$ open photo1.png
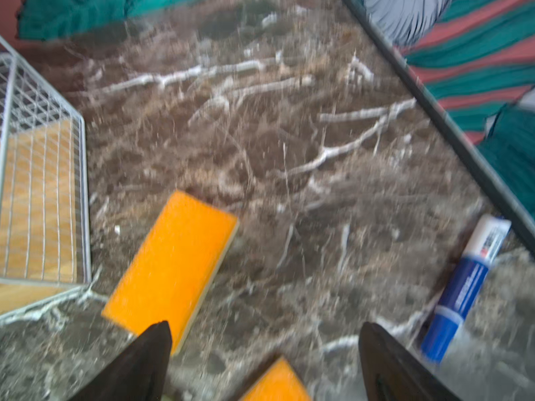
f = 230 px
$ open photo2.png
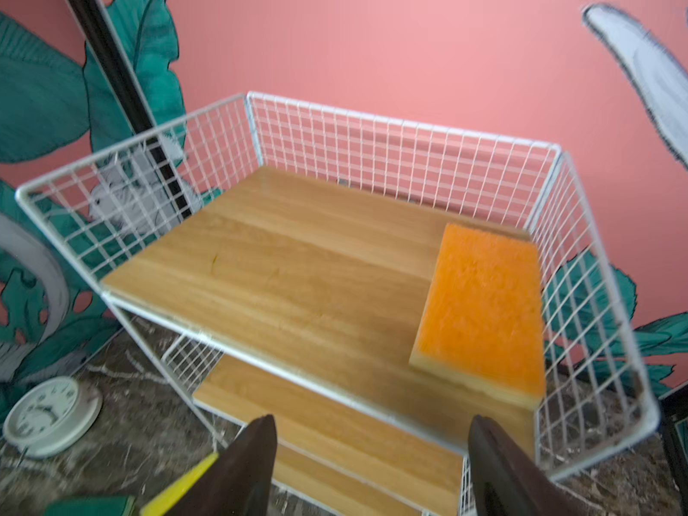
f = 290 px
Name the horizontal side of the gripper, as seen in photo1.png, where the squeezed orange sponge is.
Left
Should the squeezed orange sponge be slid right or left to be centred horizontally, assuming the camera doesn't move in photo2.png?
Left
